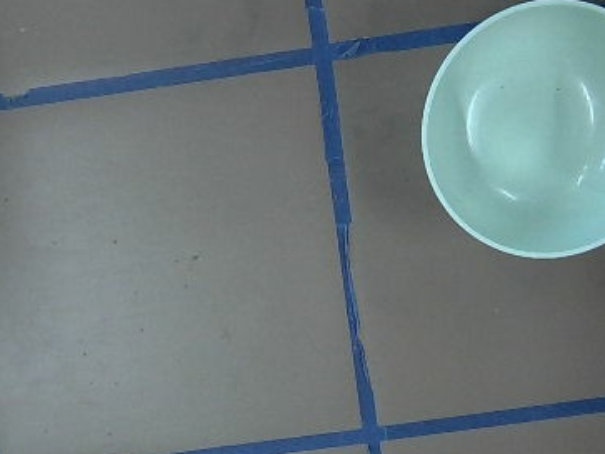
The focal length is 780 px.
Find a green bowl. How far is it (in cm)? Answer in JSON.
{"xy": [552, 109], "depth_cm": 45.6}
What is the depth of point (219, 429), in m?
0.50
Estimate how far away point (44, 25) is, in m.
0.46
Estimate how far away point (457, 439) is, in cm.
49.7
